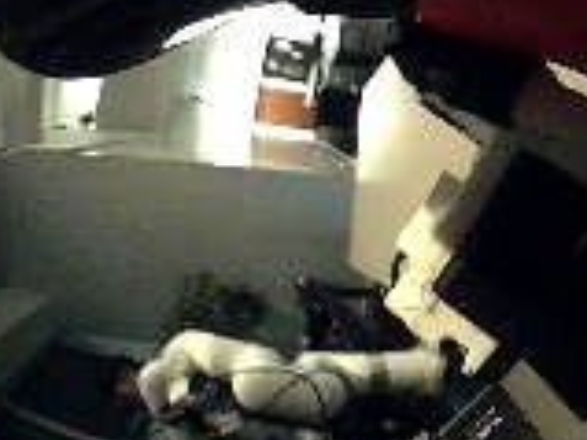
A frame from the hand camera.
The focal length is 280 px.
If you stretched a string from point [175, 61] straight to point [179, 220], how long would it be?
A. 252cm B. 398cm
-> A. 252cm
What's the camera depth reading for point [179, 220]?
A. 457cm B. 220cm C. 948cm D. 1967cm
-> B. 220cm
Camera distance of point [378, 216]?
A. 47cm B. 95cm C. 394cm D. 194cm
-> B. 95cm
